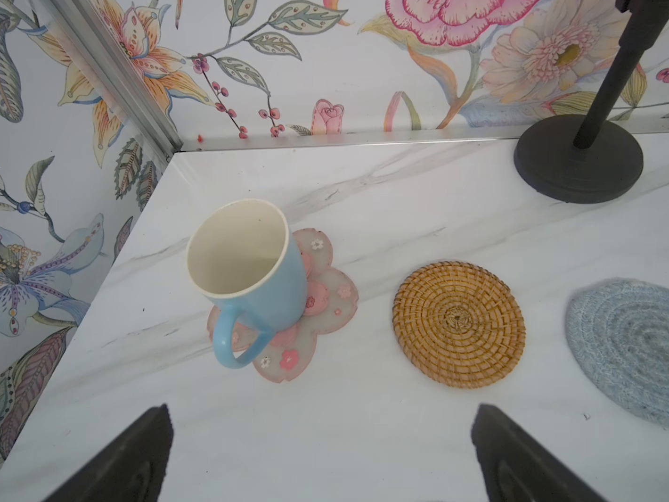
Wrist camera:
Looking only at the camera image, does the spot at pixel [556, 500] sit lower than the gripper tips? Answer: Yes
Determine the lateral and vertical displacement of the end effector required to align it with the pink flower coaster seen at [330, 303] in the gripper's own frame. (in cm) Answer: Right: 1.1cm; down: 10.1cm
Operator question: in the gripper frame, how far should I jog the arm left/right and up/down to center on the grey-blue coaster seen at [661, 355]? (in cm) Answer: Right: 25.2cm; down: 8.5cm
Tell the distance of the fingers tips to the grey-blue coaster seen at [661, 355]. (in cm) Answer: About 28.8cm
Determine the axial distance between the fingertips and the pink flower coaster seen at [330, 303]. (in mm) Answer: About 195mm
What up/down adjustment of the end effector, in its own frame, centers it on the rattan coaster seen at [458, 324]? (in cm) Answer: Down: 9.4cm
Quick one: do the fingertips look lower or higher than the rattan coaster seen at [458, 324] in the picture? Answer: Lower
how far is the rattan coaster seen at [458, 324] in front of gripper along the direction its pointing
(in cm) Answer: About 15.5cm
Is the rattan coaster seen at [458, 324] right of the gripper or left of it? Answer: Right
